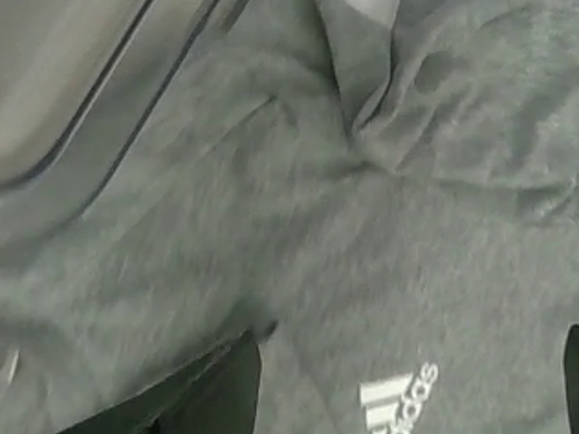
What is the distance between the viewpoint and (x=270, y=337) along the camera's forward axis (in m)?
0.314

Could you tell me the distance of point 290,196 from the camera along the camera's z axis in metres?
0.312

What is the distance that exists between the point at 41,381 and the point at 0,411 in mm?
17

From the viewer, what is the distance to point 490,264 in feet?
1.127

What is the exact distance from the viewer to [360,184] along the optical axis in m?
0.320

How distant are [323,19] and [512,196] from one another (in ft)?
0.409

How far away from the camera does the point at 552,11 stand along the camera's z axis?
1.121 feet

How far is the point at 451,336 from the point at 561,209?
0.088m

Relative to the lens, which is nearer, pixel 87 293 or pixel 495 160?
pixel 87 293

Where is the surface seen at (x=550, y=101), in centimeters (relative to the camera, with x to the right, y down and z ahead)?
(13.0, -5.8, 34.6)

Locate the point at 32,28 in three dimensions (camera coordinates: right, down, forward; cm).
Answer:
(-9.0, -6.7, 27.9)

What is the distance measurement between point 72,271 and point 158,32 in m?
0.097

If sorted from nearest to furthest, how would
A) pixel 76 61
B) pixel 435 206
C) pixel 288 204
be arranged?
pixel 76 61 → pixel 288 204 → pixel 435 206

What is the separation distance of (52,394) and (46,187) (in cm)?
12.0

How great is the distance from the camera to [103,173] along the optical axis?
20.3 centimetres

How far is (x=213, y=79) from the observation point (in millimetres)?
299

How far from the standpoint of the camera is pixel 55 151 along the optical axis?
0.670ft

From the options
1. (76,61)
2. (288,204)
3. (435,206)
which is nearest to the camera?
(76,61)

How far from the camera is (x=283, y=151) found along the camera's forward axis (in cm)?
30.9

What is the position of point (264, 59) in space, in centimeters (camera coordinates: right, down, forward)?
(-0.9, -6.4, 30.4)

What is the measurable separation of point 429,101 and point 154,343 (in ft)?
0.523

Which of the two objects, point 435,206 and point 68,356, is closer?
point 68,356
